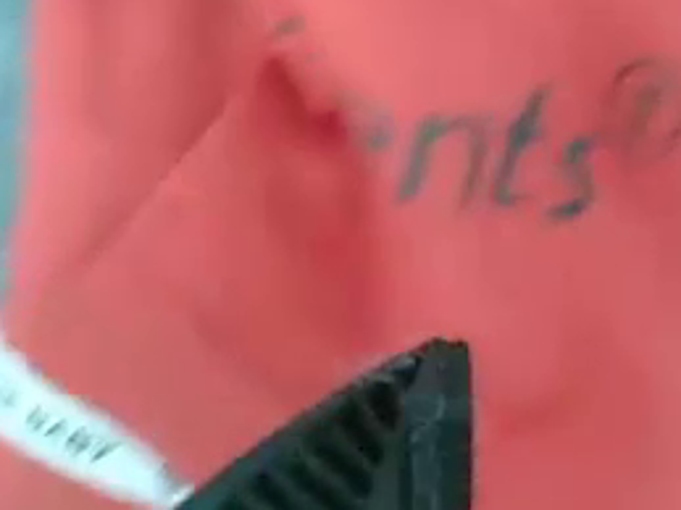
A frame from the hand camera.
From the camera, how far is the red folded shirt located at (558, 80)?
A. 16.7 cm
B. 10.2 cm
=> A.
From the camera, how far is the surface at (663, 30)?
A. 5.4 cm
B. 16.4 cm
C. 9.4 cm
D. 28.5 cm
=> B.
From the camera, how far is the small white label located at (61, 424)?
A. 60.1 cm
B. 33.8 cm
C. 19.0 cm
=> C.
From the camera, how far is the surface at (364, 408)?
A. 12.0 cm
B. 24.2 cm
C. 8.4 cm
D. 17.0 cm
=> A.
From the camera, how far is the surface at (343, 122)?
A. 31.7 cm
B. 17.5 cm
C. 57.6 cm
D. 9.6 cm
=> B.
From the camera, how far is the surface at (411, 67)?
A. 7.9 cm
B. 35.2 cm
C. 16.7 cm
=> C.
